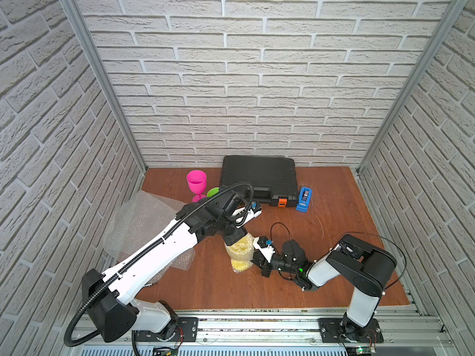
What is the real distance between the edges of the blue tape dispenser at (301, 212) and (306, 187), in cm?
12.4
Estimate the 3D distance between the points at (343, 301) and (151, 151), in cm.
109.7
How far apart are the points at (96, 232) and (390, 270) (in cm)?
95.9
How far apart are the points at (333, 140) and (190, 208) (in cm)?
89.0
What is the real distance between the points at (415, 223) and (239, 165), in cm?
78.7
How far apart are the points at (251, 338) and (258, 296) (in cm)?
13.5
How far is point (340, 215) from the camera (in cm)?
104.5
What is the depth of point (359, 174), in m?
1.258
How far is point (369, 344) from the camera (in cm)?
73.1
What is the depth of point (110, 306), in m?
0.382
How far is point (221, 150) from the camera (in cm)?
118.1
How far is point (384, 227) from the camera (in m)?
1.069
